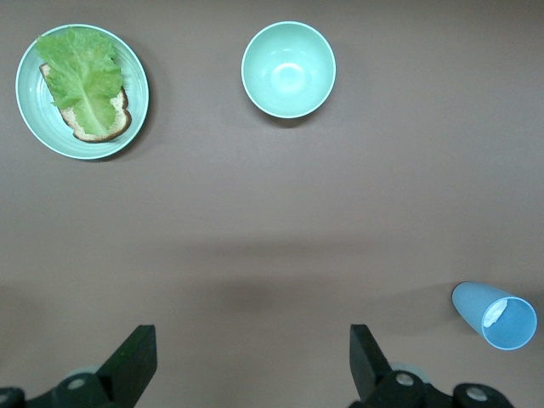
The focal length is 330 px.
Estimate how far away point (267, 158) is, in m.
0.538
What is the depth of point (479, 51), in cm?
52.4
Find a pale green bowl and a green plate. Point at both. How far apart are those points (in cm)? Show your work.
Pale green bowl: at (287, 61), depth ≈ 51.5 cm
Green plate: at (42, 118), depth ≈ 51.5 cm
Difference across the image ≈ 39.6 cm
Depth difference = 51.5 − 51.5 = 0.0 cm
Straight-line distance = √(difference across the image² + depth difference²) = √(39.6² + 0.0²) = 39.6 cm
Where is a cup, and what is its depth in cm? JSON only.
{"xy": [503, 318], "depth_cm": 51.8}
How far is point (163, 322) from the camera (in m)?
0.566
